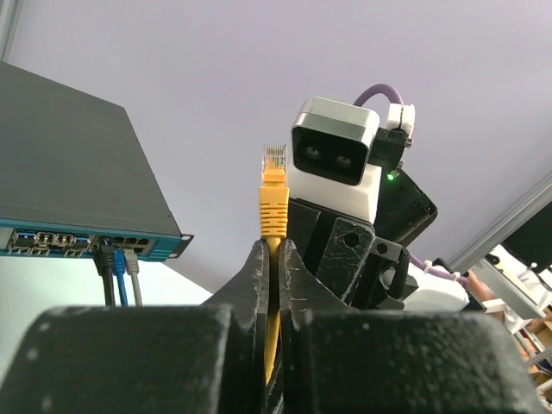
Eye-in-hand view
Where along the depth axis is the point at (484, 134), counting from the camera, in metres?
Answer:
0.672 metres
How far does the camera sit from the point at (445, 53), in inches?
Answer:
24.3 inches
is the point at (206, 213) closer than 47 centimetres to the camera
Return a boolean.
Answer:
false
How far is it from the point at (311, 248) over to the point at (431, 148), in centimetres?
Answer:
60.4 centimetres
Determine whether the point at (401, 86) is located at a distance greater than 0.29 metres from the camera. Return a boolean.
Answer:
true
